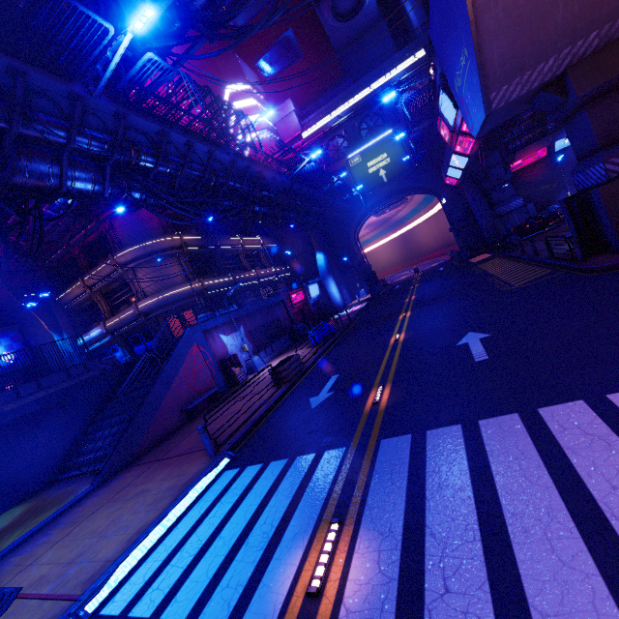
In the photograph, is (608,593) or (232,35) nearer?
(608,593)

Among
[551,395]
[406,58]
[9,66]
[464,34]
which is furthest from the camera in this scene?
[406,58]

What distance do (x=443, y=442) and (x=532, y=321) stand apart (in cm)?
633

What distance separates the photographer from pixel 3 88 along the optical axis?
8180 millimetres

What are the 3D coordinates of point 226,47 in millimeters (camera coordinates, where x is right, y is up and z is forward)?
(-2766, 8750, 10352)

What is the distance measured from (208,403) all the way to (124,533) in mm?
10528

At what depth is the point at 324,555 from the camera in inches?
181

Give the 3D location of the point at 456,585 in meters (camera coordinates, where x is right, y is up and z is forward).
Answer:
(1.67, -3.13, 3.51)

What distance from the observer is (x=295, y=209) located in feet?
92.6

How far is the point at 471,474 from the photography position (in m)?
4.96

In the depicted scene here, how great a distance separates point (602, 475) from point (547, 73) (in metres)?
15.0

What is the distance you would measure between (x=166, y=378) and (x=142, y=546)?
10.3m

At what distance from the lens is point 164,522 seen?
290 inches

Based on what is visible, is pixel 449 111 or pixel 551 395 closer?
pixel 551 395

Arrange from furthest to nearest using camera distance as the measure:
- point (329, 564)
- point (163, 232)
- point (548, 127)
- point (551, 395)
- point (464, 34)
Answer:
1. point (548, 127)
2. point (163, 232)
3. point (464, 34)
4. point (551, 395)
5. point (329, 564)

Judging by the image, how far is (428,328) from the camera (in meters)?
14.4

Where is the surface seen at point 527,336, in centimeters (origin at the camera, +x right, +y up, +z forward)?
(635, -77, 901)

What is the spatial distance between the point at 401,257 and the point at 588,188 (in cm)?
5969

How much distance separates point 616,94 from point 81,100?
19229mm

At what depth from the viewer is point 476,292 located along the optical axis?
17.2 m

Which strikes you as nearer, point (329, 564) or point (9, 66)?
point (329, 564)

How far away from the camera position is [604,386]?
5605mm

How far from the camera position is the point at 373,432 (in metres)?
7.50
